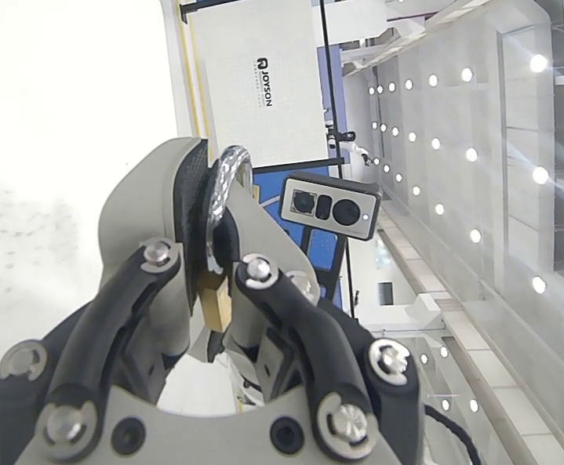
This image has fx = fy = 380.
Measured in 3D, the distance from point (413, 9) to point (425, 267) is 4.80 meters.
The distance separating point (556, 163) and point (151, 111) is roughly 6.54 meters.
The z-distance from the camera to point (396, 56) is 7.49 meters.
